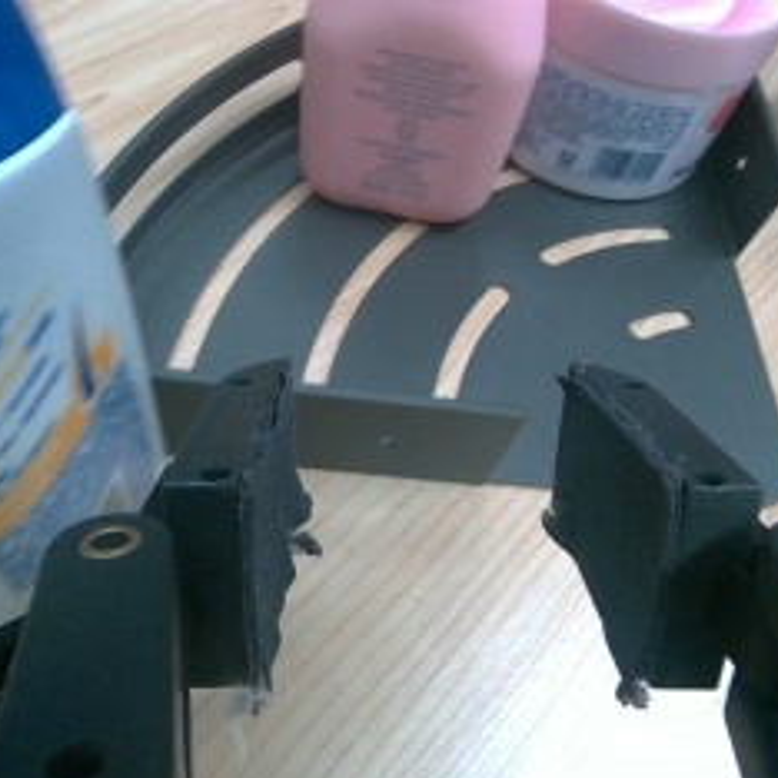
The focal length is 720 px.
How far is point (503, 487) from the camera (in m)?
0.211
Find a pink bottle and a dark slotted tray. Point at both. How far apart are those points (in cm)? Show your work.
Pink bottle: pixel (417, 64), depth ~ 20.1 cm
Dark slotted tray: pixel (380, 427), depth ~ 18.4 cm
Difference across the image ~ 10.1 cm
Depth difference = 20.1 - 18.4 = 1.7 cm
Total distance = sqrt(difference across the image**2 + depth difference**2) = sqrt(10.1**2 + 1.7**2) = 10.2 cm
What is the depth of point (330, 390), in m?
0.175
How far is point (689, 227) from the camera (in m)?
0.275
